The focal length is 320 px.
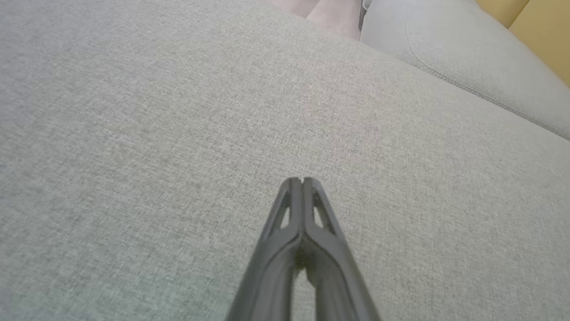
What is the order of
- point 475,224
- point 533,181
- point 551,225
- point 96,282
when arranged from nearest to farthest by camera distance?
point 96,282 → point 475,224 → point 551,225 → point 533,181

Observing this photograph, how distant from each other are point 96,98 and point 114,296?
11.1 centimetres

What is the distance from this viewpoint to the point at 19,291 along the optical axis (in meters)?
0.11

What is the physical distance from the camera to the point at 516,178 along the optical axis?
24.8 centimetres

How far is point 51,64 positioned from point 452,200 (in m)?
0.26

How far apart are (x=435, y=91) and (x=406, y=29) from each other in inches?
17.69

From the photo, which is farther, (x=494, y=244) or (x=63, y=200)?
(x=494, y=244)

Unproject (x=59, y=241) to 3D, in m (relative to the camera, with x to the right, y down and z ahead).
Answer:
(-0.090, 0.032, 0.127)

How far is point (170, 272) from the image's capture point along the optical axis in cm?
13.1

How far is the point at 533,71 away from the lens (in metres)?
0.70

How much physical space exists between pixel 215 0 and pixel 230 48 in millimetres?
114

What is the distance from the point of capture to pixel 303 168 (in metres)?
0.19

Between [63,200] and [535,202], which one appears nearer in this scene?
[63,200]

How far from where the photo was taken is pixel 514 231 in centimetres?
20.1

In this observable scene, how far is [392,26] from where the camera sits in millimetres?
805

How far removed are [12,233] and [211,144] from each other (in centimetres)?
9.3

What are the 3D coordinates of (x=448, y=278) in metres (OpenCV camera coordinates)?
(0.088, 0.064, 0.164)

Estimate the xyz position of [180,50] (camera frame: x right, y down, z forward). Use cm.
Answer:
(-7.6, -8.1, 23.4)

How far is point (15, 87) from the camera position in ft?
0.55

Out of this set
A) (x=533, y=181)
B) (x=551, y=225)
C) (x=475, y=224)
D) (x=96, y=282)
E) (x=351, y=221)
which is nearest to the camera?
(x=96, y=282)

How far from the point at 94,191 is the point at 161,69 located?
101 millimetres

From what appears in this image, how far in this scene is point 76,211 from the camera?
5.33 inches

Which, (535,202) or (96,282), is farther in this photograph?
(535,202)
